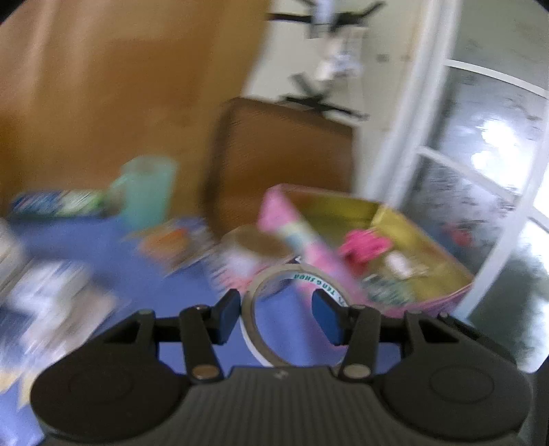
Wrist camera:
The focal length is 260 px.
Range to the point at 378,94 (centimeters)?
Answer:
54.5
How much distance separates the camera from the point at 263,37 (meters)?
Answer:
0.367
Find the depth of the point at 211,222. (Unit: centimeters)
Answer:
44.9
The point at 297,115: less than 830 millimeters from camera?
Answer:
yep
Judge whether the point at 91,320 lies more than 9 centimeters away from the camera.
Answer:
yep
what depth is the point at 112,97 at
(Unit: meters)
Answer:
0.317
